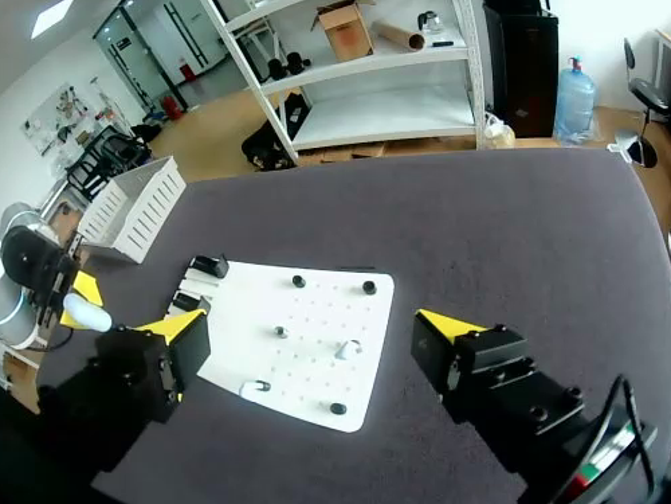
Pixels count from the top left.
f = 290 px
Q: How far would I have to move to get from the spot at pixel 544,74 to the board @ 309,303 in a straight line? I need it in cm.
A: 151.2 cm
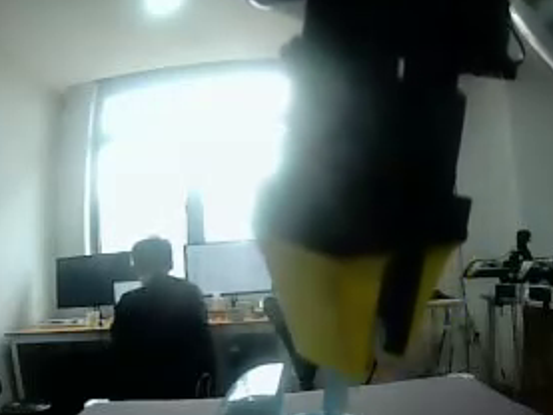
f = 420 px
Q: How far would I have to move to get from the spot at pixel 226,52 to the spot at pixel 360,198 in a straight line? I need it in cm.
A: 308.9 cm
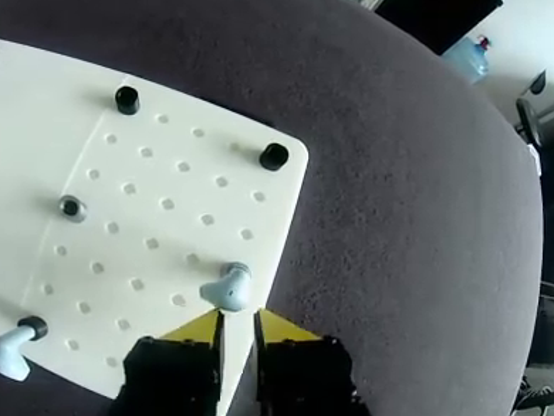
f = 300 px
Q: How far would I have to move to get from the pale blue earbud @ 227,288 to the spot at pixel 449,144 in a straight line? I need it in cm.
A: 22.8 cm
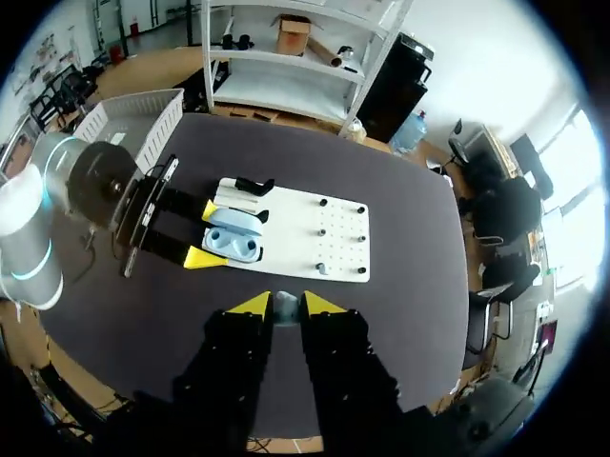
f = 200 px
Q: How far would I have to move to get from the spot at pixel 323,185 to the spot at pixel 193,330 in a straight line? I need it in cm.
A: 36.4 cm
